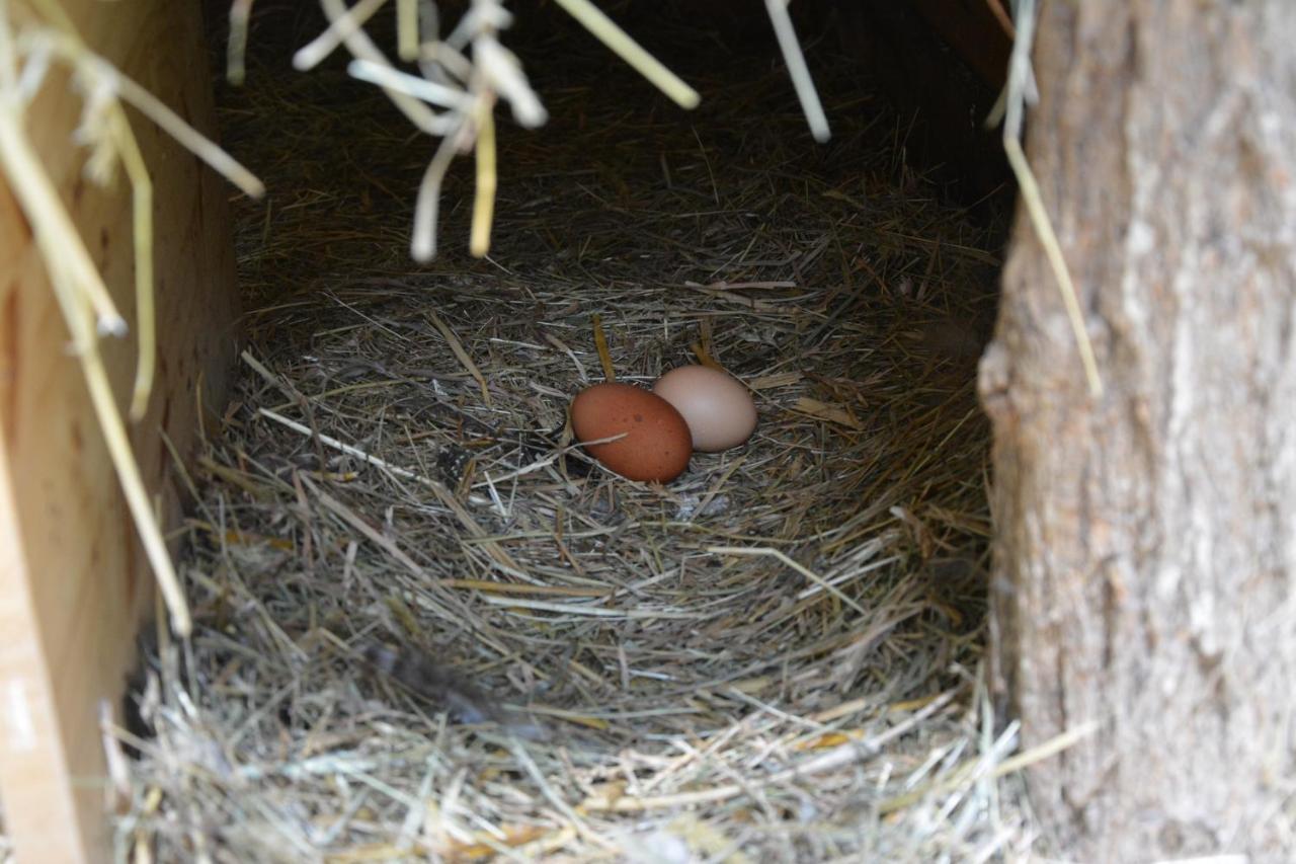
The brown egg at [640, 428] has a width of 0.036 meters.
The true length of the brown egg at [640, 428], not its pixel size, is 0.055 meters.
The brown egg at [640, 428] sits 0.847 meters from the camera.
